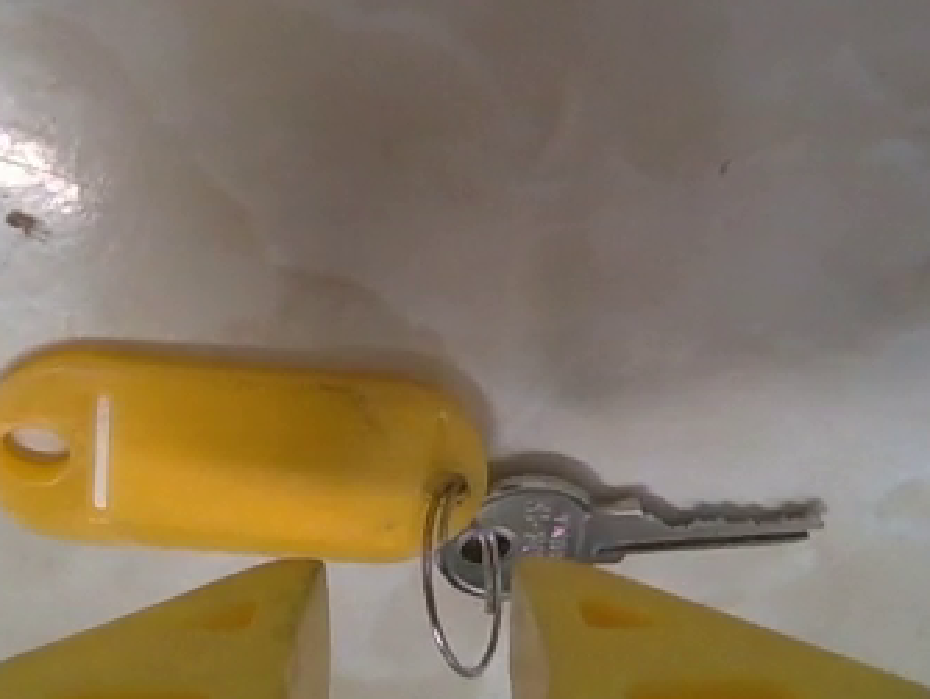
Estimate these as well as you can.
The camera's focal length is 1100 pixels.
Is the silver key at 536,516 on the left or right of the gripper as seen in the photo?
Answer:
Right
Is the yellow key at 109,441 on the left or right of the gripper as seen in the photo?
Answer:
Left
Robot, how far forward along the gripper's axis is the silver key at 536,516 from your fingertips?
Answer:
Roughly 2.0 cm
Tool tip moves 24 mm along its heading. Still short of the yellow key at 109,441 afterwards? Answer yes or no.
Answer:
No
